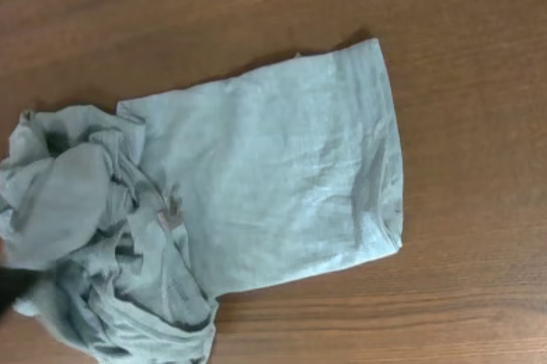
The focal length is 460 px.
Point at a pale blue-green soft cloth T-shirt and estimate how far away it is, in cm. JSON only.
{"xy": [194, 199], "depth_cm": 39.0}
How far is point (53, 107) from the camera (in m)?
0.41
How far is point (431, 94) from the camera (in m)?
0.34
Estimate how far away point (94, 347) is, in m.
0.38
